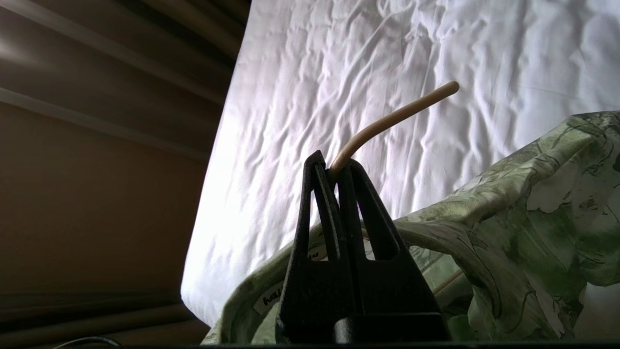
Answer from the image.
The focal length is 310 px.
what is distance of the spot at pixel (100, 269) to the camera
(in m)
Answer: 1.45
closer one? the spot at pixel (341, 137) / the spot at pixel (110, 144)
Answer: spot at pixel (341, 137)
Give the depth of the spot at pixel (46, 258) relative to the camera. (in m)
Answer: 1.31
